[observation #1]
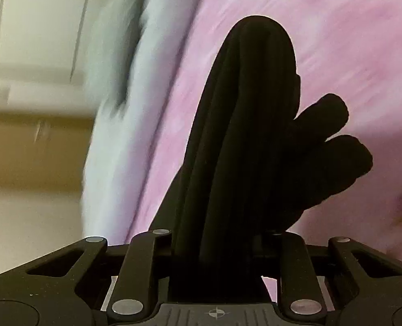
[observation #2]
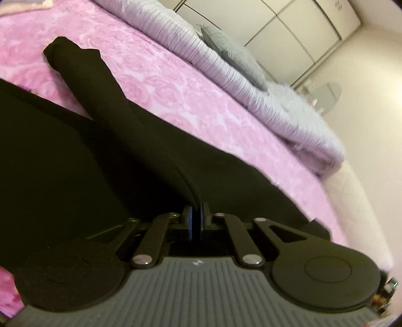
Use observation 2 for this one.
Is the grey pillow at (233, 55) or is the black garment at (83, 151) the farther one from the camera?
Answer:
That's the grey pillow.
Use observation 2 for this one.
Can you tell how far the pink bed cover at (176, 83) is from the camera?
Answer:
The camera is 0.498m from the pink bed cover at (176, 83).
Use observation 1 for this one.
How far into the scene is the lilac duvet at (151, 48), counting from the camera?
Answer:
0.733m, roughly.
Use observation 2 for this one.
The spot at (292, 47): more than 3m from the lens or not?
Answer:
No
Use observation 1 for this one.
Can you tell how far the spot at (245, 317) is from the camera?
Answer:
It's roughly 0.056m from the lens.
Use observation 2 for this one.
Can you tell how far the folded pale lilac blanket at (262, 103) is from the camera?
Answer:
The camera is 0.842m from the folded pale lilac blanket at (262, 103).
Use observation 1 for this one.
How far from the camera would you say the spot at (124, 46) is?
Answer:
About 0.794m from the camera.
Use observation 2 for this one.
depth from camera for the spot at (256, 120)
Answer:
0.860m from the camera.
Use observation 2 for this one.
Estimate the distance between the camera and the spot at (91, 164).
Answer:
Approximately 0.156m.
